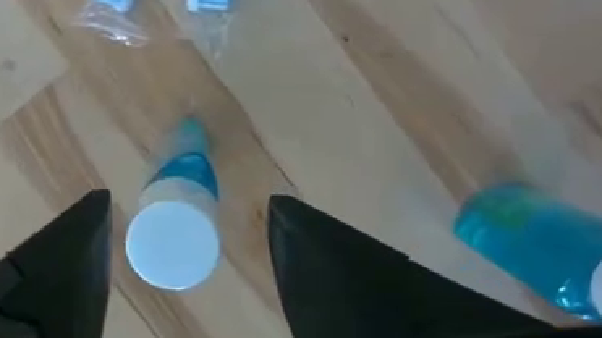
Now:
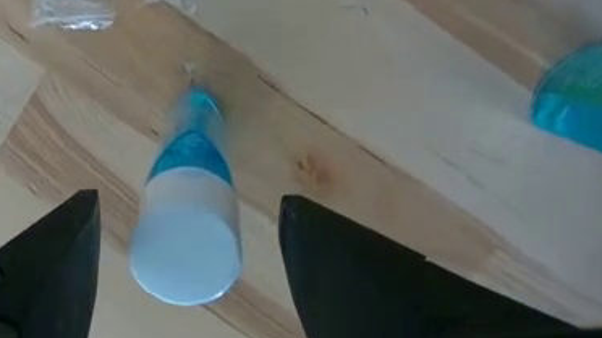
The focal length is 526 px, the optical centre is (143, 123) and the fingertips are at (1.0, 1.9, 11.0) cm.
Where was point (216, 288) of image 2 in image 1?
[194, 278]
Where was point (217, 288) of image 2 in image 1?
[196, 278]
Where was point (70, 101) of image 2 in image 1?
[81, 99]
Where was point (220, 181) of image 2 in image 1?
[212, 198]
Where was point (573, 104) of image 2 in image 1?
[490, 225]
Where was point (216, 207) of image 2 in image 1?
[207, 216]
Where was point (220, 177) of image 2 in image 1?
[212, 194]
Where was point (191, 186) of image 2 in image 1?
[191, 195]
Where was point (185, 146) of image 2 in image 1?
[188, 163]
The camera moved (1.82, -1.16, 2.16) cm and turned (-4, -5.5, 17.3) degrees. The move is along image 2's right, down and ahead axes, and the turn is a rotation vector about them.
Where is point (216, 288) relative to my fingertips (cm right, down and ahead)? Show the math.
Match in image 1: (194, 278)
Lens distortion: small
Without the rotation = (194, 278) rotated by (4, 5.5, -17.3) degrees = (282, 212)
Shift in y = 212 - 288 = -76 px
Pixels from centre = 212 - 123 = 89 px
Depth = (focal length * move down - pixels from centre * move ahead) / shift = (526 * (-1.16) - 89 * 2.16) / (-76) = (-610.16 - 192.24) / (-76) = -802.4 / (-76) = 10.6 cm
Right of the camera = (x - centre x) * depth / focal length = (216 - 143) * 10.6 / 526 = 1.5 cm
Down from the camera = (y - centre y) * depth / focal length = (288 - 123) * 10.6 / 526 = 3.3 cm
Offset = (right, down, depth) - fingertips = (1.5, 3.3, 10.6) - (1.0, 1.9, 11.0) = (0.5, 1.4, -0.4) cm
Would the fingertips close on that exact spot? maybe
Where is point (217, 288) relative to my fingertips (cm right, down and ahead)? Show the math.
Match in image 1: (196, 278)
Lens distortion: small
Without the rotation = (196, 278) rotated by (4, 5.5, -17.3) degrees = (284, 212)
Shift in y = 212 - 288 = -76 px
Pixels from centre = 212 - 123 = 89 px
Depth = (focal length * move down - pixels from centre * move ahead) / shift = (526 * (-1.16) - 89 * 2.16) / (-76) = (-610.16 - 192.24) / (-76) = -802.4 / (-76) = 10.6 cm
Right of the camera = (x - centre x) * depth / focal length = (217 - 143) * 10.6 / 526 = 1.5 cm
Down from the camera = (y - centre y) * depth / focal length = (288 - 123) * 10.6 / 526 = 3.3 cm
Offset = (right, down, depth) - fingertips = (1.5, 3.3, 10.6) - (1.0, 1.9, 11.0) = (0.5, 1.4, -0.4) cm
Would the fingertips close on that exact spot? maybe
